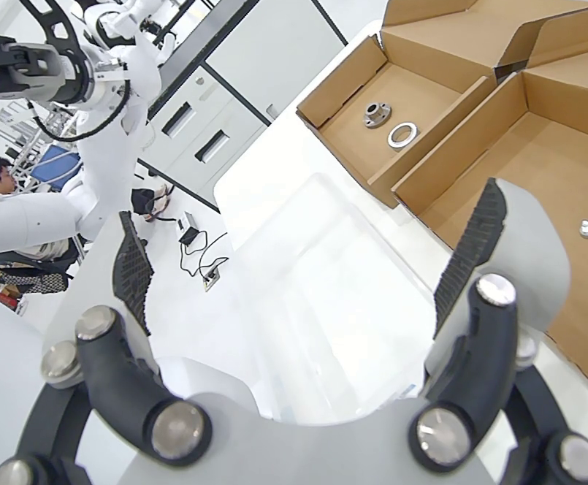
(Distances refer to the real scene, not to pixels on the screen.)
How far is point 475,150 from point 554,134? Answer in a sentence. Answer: Point 554,134 lies at a distance from point 475,150 of about 9.3cm.
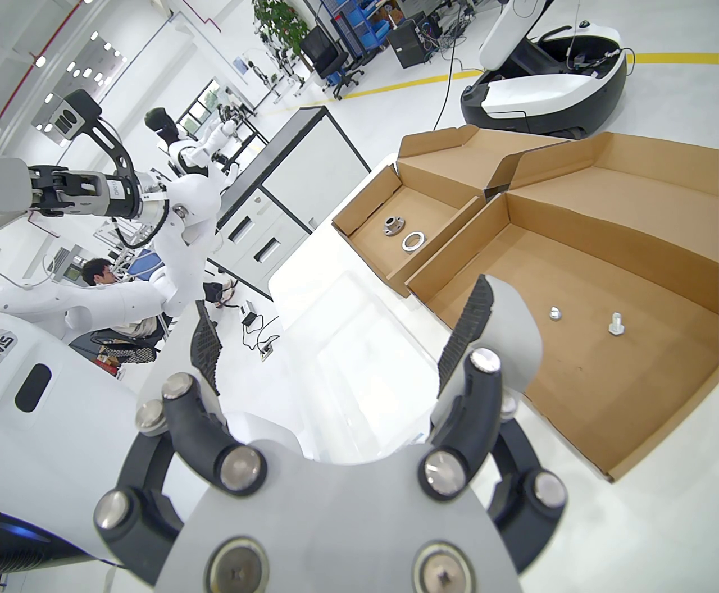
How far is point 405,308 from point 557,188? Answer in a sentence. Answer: Point 557,188 lies at a distance from point 405,308 of about 30.2cm.
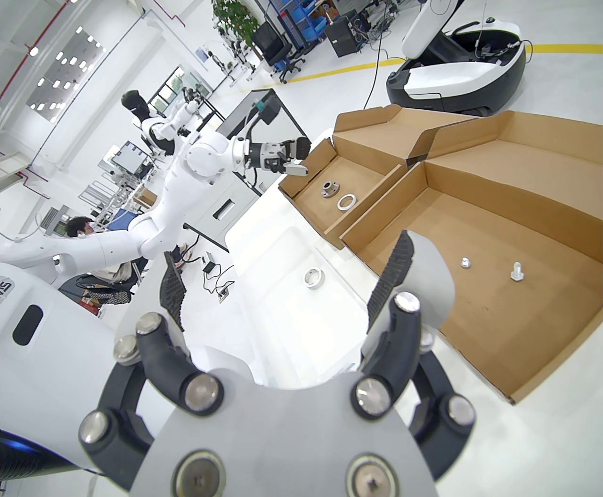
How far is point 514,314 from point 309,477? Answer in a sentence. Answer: Point 309,477 lies at a distance from point 514,314 of about 36.8cm.
